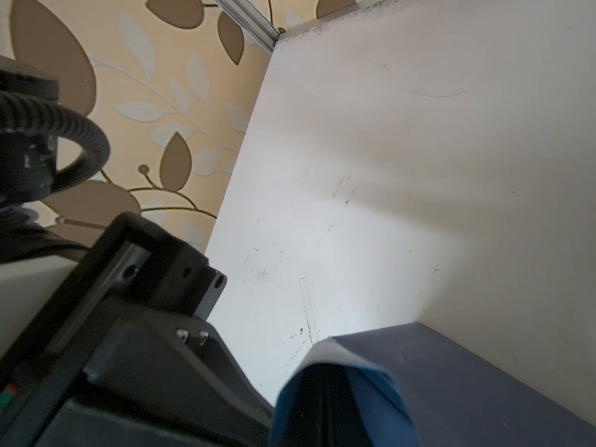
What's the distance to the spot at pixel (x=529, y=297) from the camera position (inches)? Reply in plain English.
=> Measured from the camera, the spot at pixel (x=529, y=297) is 7 inches away.
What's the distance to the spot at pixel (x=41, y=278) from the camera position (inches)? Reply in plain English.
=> The range from the camera to the spot at pixel (x=41, y=278) is 4 inches.
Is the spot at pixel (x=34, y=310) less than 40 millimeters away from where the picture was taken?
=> no
